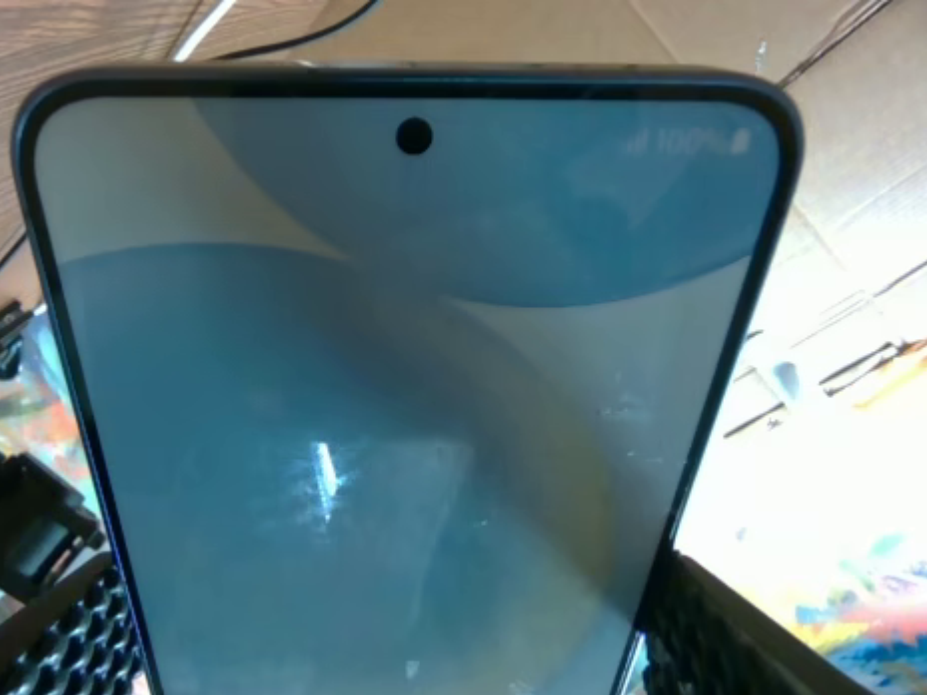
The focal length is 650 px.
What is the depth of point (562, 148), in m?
0.064
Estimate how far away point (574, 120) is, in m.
0.063
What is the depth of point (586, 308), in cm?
7.2
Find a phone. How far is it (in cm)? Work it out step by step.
Location: (404, 270)
Endpoints: (72, 392), (722, 392)
Span in pixels = 722 - 72 = 650 px
Actual span ≈ 7.5 cm
Distance from the camera = focal length · actual span / span in pixels = 650 · 7.5 / 650 = 7.5 cm
